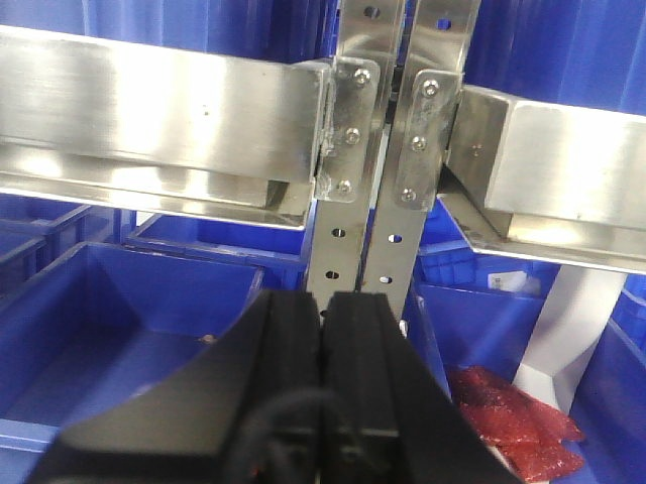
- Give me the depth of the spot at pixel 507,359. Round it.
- 101 cm
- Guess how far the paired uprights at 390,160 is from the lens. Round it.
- 46 cm
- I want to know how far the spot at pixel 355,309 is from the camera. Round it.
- 10 cm
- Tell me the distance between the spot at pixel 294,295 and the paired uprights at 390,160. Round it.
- 37 cm
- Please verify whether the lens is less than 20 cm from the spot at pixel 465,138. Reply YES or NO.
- NO
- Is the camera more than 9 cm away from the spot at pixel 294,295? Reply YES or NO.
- YES
